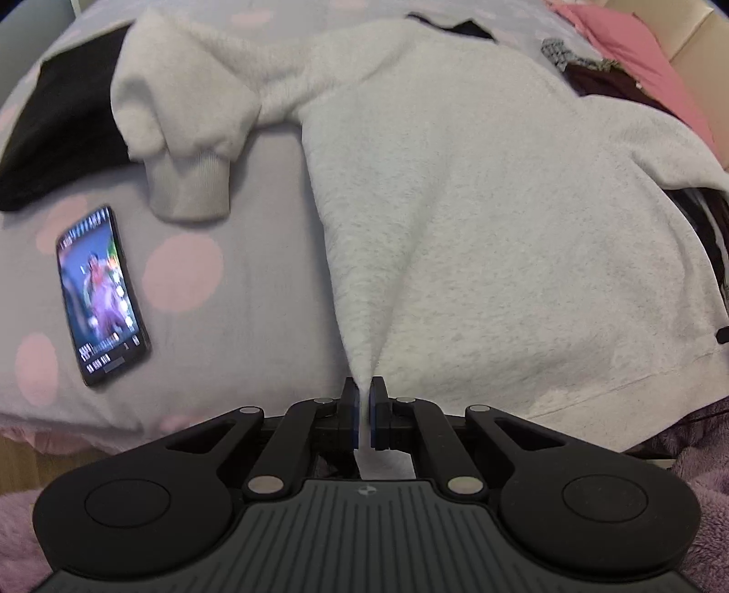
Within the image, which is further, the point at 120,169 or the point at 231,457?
the point at 120,169

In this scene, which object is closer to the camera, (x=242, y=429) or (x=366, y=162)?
(x=242, y=429)

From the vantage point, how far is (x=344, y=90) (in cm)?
29.0

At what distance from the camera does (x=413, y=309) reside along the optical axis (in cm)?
21.1

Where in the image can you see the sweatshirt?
(478, 219)

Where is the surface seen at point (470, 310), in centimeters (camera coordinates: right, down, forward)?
(6.7, 0.3, 21.7)

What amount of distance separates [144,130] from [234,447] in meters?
0.255

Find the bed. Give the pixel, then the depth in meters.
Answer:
[254, 319], 0.242 meters

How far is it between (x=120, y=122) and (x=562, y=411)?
1.319ft

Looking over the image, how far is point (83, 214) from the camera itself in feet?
0.779

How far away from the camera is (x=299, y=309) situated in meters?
0.251

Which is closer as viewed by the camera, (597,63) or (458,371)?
(458,371)

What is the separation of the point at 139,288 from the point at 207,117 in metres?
0.150

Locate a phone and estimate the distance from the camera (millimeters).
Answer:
[101,295], 215 millimeters

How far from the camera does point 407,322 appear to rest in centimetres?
20.6

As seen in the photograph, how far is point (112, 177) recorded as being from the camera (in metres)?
0.253

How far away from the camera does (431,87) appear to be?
0.987ft

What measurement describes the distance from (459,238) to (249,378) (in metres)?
0.181

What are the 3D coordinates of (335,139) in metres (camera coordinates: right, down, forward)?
(-0.026, -0.135, 0.253)

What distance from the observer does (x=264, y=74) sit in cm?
27.0
